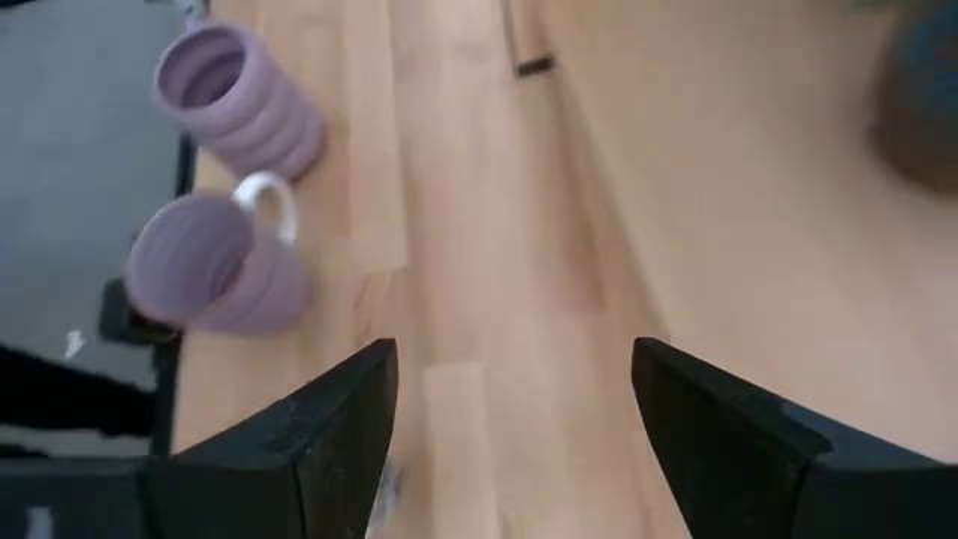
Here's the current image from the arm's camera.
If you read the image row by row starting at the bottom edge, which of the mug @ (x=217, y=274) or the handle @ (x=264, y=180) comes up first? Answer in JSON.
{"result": "the mug"}
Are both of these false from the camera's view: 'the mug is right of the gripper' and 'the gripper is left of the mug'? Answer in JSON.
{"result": "yes"}
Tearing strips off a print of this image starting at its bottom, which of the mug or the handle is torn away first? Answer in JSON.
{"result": "the mug"}
